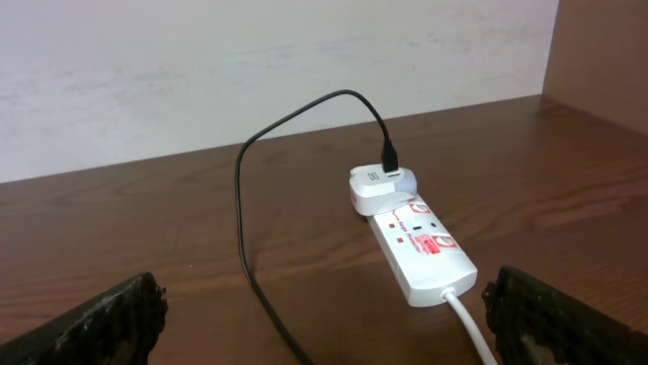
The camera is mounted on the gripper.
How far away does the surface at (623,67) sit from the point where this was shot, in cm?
About 49.3 centimeters.
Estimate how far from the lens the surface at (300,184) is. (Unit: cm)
About 46.9 centimeters.
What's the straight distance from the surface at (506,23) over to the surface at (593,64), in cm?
About 15.5 centimeters.
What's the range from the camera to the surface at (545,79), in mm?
About 643 millimeters.
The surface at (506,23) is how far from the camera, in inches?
About 22.9 inches.
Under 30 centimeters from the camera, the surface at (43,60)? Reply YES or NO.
NO.
